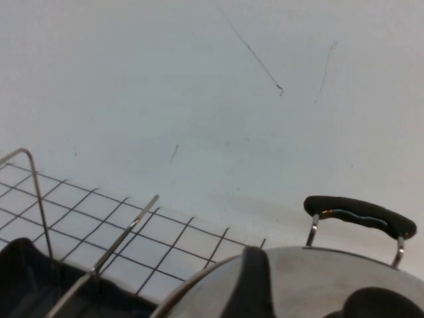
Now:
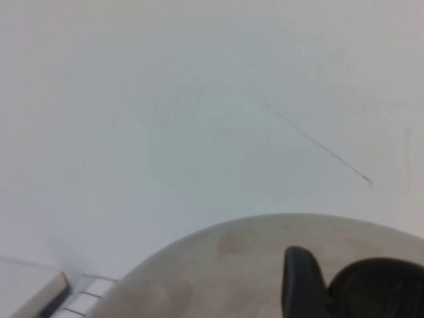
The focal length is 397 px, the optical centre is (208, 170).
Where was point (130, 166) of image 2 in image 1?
[31, 31]
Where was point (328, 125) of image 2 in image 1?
[261, 30]
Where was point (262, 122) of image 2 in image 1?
[194, 10]
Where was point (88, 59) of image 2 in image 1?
out of view
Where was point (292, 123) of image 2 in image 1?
[226, 19]
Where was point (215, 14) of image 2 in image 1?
out of view
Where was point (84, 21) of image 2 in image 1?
out of view
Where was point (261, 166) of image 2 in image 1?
[183, 62]
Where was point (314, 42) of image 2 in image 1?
out of view
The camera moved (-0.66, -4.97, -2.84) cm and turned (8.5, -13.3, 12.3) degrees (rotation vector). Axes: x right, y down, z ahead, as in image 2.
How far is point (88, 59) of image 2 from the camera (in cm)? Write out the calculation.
In image 1: out of view, so can't triangulate
Depth by eye: about 51.1 cm
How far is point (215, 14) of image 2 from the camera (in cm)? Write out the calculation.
In image 1: out of view, so can't triangulate
Depth by eye: about 42.3 cm
